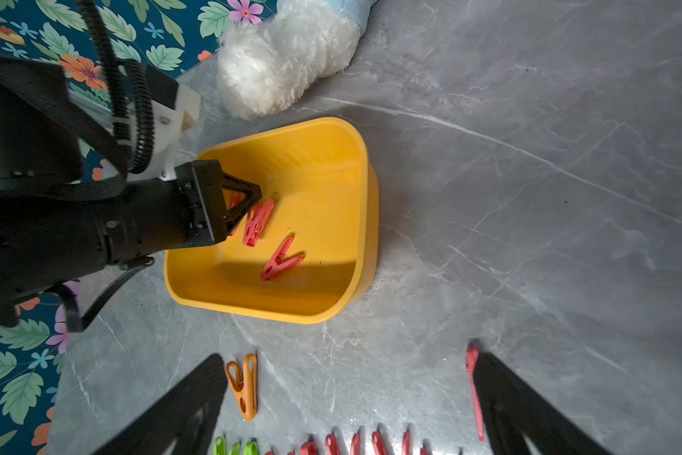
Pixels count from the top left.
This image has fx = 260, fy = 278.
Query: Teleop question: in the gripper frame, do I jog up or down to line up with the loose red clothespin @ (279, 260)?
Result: Down.
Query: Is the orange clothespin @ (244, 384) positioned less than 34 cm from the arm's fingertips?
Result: Yes.
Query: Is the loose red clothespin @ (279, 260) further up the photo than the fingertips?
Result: Yes.
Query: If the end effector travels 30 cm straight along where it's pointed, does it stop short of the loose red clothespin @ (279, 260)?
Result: No.
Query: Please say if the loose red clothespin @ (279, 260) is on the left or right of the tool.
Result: Left.
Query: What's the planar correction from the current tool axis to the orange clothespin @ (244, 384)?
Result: Left 10.4 cm, down 17.6 cm.
